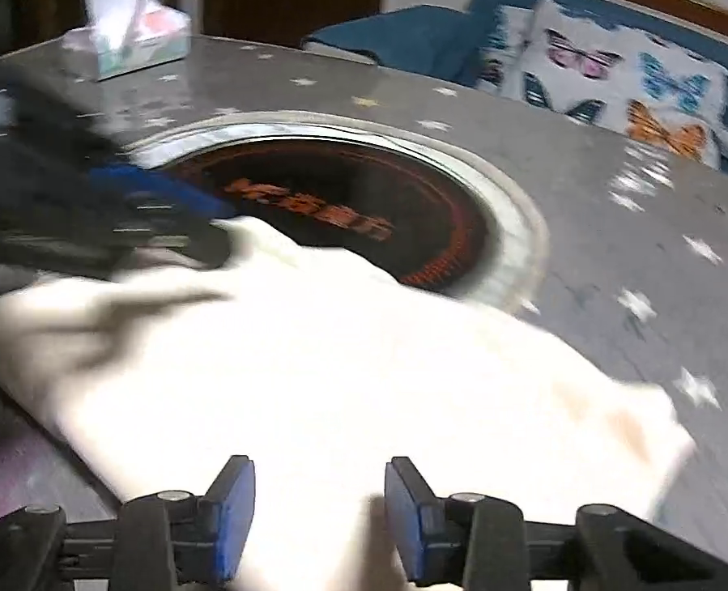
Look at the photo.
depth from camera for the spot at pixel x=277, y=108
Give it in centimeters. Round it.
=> about 51 centimetres
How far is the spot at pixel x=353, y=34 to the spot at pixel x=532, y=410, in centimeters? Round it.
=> about 134 centimetres
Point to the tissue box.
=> x=133, y=36
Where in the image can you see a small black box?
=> There isn't a small black box in this view.
